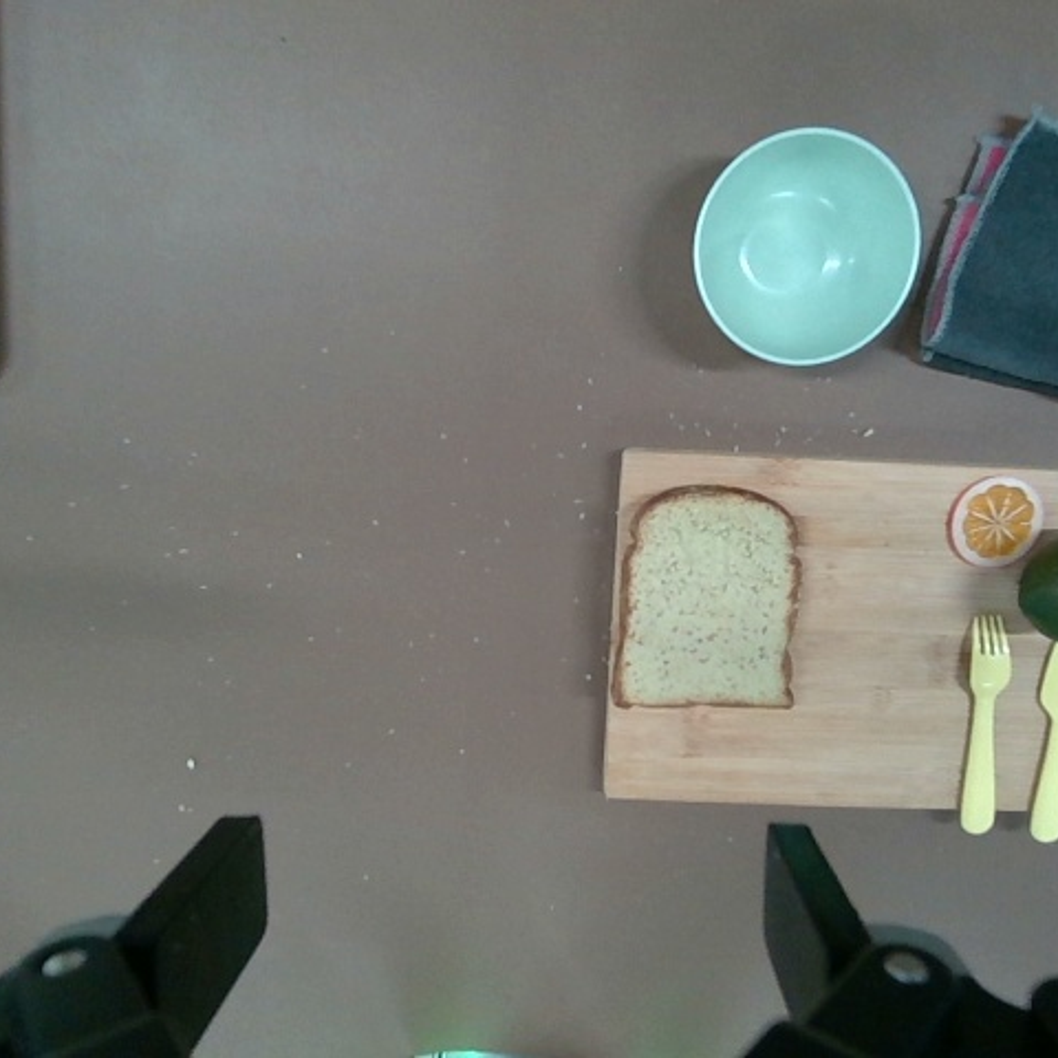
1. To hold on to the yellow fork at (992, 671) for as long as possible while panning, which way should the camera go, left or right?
right
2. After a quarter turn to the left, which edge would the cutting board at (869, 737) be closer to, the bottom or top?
top
